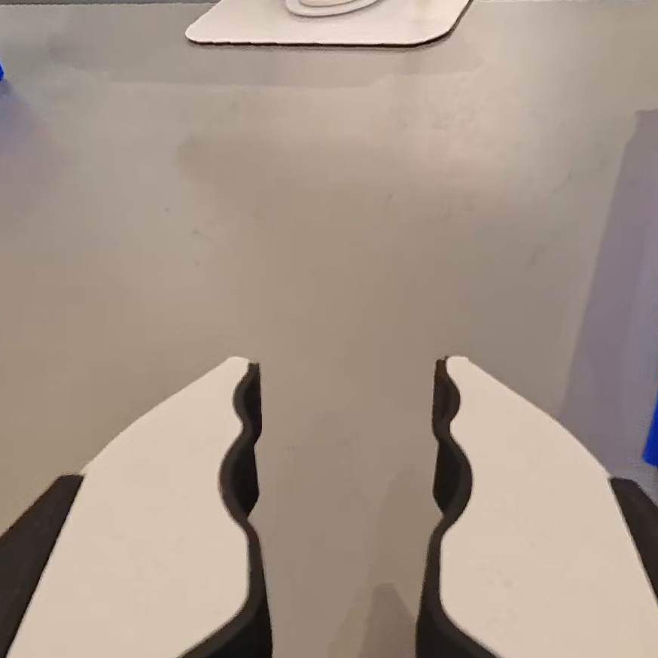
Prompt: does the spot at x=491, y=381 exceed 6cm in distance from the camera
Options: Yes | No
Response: Yes

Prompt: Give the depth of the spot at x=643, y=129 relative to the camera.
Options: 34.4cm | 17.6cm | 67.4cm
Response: 34.4cm

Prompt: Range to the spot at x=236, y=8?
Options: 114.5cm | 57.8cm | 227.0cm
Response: 57.8cm

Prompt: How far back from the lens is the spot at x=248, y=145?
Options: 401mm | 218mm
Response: 401mm

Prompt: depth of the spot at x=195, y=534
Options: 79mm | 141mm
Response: 79mm

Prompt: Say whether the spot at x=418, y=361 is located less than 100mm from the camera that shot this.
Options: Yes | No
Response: No

